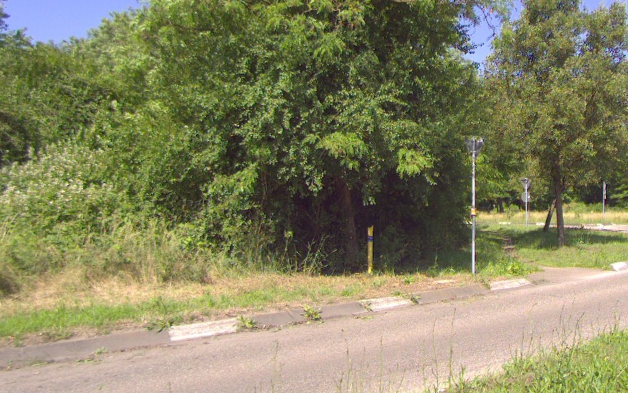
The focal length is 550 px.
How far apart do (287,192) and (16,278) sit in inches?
200

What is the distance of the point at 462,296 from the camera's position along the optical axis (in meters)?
8.93

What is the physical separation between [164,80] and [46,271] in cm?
602

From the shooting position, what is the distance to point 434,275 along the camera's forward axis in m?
10.5

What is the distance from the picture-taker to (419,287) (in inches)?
366

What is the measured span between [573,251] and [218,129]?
34.6ft

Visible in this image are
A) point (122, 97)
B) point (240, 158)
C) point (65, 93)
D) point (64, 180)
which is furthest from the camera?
point (122, 97)

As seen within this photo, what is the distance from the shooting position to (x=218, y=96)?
10.5m

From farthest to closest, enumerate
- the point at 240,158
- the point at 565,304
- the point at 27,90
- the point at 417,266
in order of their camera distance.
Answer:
the point at 27,90 > the point at 417,266 > the point at 240,158 > the point at 565,304

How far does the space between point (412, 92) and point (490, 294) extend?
4.75 meters

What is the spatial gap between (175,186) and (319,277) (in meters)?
4.36

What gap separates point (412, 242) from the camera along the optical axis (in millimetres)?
16488

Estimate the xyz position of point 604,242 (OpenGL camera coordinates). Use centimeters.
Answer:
(966, -149, -1720)

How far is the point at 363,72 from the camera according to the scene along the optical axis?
10.9m

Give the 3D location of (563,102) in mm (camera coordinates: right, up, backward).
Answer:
(7442, 2708, -15609)

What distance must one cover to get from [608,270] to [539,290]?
374 centimetres

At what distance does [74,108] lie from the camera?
18.9 m

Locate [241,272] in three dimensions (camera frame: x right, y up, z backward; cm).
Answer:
(-139, -143, -1096)

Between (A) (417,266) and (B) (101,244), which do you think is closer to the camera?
(B) (101,244)

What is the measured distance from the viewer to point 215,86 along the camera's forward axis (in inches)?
406

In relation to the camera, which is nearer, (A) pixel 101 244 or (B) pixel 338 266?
(A) pixel 101 244

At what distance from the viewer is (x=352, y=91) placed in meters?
10.0

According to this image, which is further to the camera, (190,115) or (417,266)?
(190,115)
